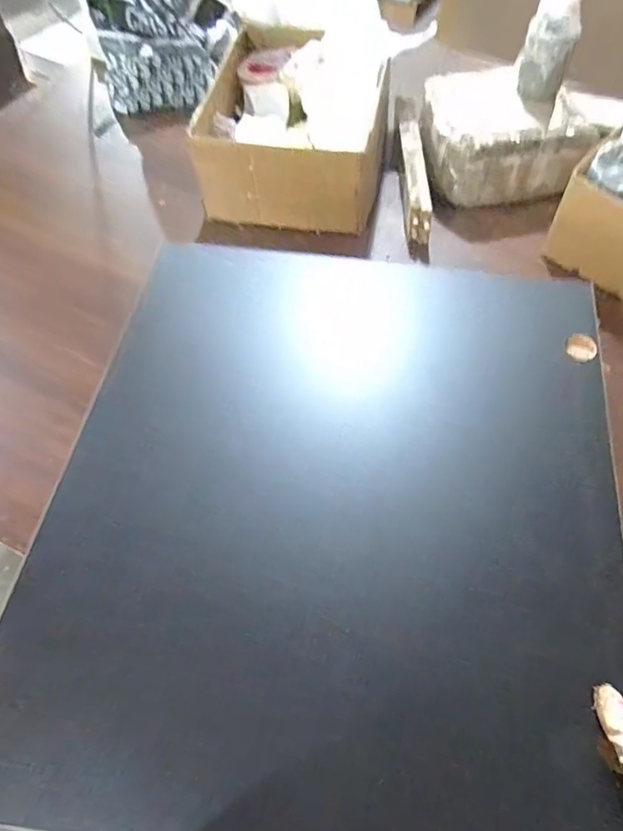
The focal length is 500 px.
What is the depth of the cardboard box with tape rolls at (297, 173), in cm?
76.8
